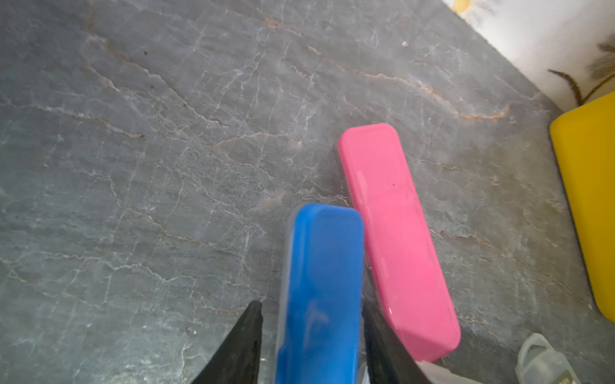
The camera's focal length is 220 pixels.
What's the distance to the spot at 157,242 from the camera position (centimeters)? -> 12.8
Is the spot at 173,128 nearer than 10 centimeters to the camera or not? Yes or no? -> No
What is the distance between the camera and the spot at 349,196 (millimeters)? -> 164
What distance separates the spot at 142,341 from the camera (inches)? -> 4.6
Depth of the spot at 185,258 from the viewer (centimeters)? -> 13.0
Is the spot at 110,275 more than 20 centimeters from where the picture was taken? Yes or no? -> No
